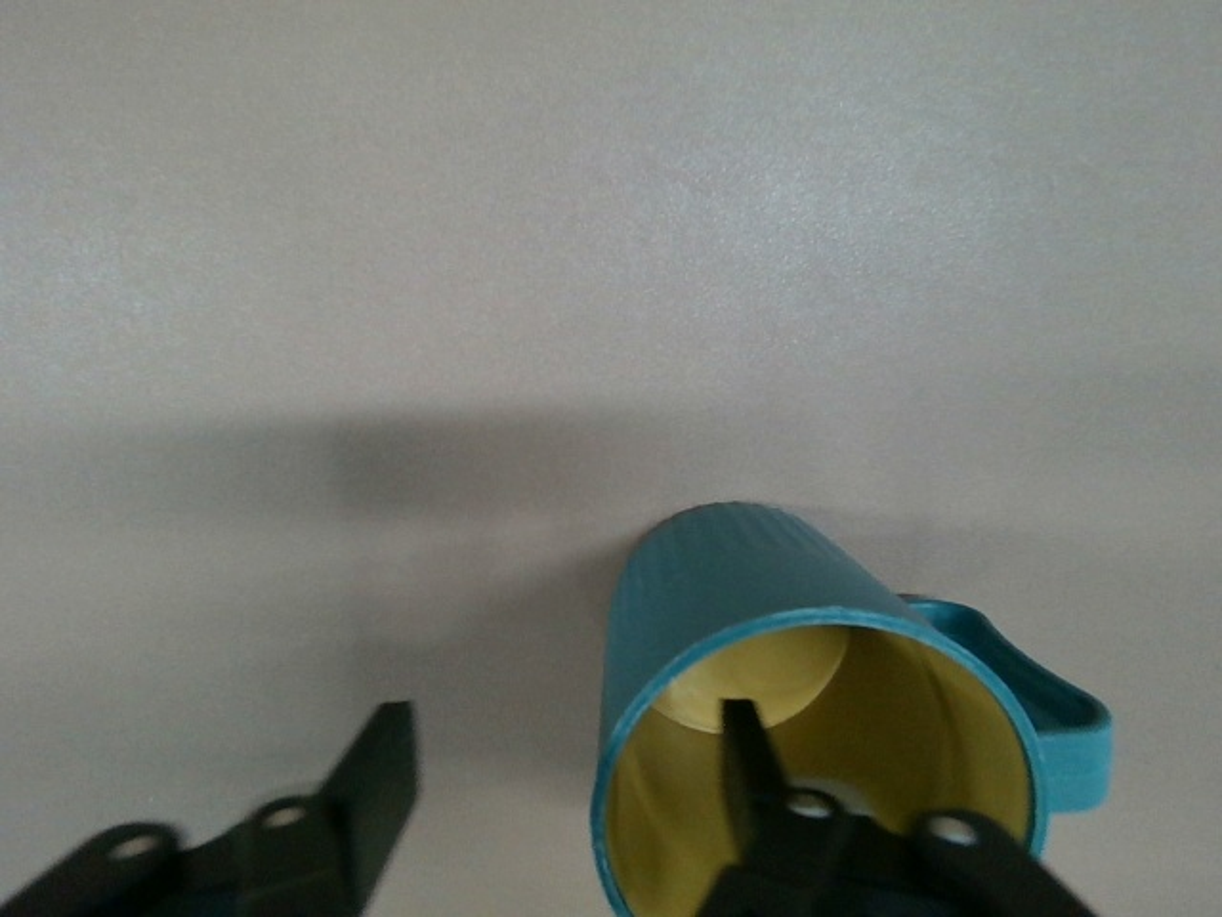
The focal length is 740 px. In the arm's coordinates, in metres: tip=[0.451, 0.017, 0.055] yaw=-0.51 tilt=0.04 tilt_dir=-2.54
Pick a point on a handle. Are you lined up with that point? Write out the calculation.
Handle: at (1072, 721)
Going straight down, the gripper lands at: (582, 627)
Error right in the image ≈ 0.101 m
Error up in the image ≈ 0.010 m (measured in the arm's xy plane; from this camera angle, the point appears below the landing spot)
Image right, in the arm's axes = (cos(yaw), sin(yaw)) = (cos(-0.51), sin(-0.51)) = (0.873, -0.488)
Image up, in the arm's axes = (-sin(yaw), cos(yaw)) = (0.488, 0.873)
Move = error right × image right + error up × image up = 0.101 × (0.873, -0.488) + 0.010 × (0.488, 0.873) = (0.093, -0.041) m
Target = tip + move = (0.451, 0.017) + (0.093, -0.041) = (0.544, -0.024) m
Distance to move = √(0.093² + (-0.041)²) = 0.102 m
Lined up (within 0.02 m)? 0.102 ≥ 0.02, so no
